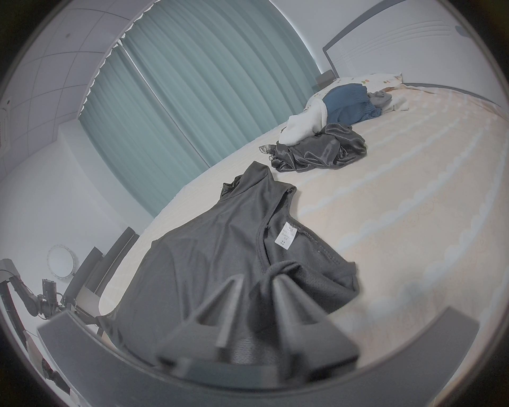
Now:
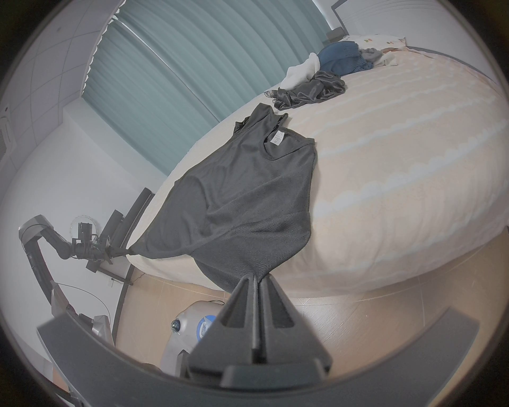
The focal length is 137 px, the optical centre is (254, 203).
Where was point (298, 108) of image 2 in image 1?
[306, 173]
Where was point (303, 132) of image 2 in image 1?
[327, 233]
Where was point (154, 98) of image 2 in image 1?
[146, 135]
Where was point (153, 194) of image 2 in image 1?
[136, 235]
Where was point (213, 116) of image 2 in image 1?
[203, 161]
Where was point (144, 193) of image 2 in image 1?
[126, 232]
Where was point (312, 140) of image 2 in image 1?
[353, 267]
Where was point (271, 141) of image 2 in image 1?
[276, 239]
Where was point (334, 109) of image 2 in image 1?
[365, 187]
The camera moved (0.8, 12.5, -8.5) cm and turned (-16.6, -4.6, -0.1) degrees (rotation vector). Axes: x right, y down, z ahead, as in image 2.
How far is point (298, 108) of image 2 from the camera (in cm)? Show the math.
In image 1: (306, 173)
Lens distortion: too large to triangulate
Depth by eye ≈ 32.4 cm
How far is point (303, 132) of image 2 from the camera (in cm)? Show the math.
In image 1: (327, 233)
Lens distortion: too large to triangulate
Depth by eye ≈ 23.5 cm
